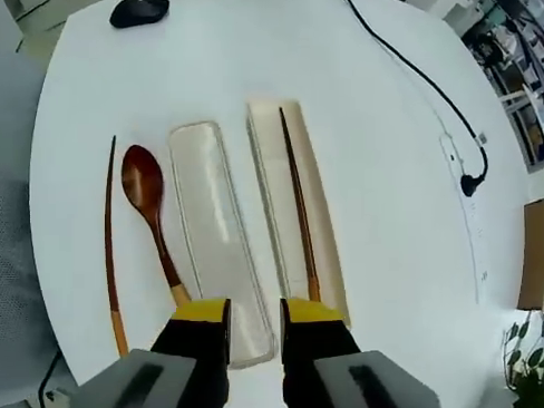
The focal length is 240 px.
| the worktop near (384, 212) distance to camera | 0.251m. |
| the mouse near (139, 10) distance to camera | 0.219m. |
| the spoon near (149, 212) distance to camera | 0.189m. |
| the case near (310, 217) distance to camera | 0.216m. |
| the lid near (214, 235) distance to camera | 0.205m. |
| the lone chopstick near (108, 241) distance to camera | 0.181m. |
